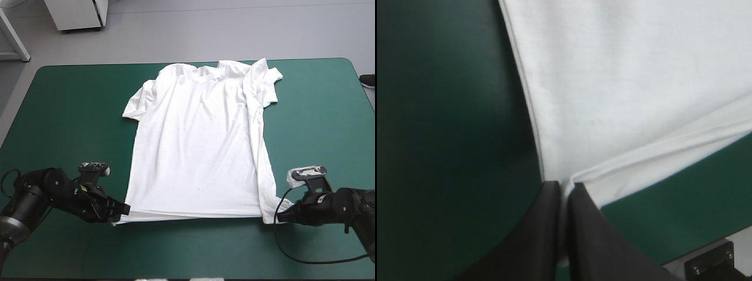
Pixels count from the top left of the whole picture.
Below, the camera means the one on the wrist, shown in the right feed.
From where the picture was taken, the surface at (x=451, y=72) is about 154 millimetres away.
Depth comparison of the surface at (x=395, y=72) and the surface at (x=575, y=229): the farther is the surface at (x=395, y=72).
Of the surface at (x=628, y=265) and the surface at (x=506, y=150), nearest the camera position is the surface at (x=628, y=265).
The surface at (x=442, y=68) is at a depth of 153 millimetres.
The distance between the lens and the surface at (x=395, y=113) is 152 millimetres.
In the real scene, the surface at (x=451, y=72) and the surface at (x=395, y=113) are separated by 36 millimetres, point to point.
